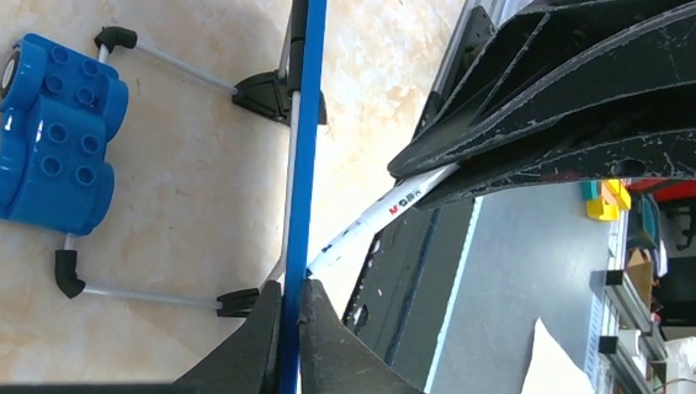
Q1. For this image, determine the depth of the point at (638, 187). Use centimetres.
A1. 114.5 centimetres.

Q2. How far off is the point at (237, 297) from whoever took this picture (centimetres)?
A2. 33.3 centimetres.

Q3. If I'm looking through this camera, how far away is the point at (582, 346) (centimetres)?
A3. 78.2 centimetres.

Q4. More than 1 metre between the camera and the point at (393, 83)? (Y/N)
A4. N.

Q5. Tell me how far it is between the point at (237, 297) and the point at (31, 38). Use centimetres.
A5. 18.5 centimetres.

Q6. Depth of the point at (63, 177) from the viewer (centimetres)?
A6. 23.2 centimetres.

